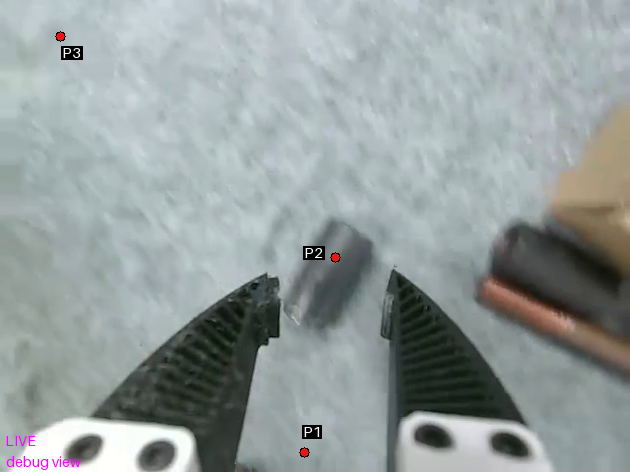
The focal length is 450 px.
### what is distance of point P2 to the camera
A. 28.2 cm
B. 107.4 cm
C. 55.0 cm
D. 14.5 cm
D. 14.5 cm

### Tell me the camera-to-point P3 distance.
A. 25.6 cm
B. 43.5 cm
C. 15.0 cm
C. 15.0 cm

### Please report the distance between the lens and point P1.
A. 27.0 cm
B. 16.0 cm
B. 16.0 cm

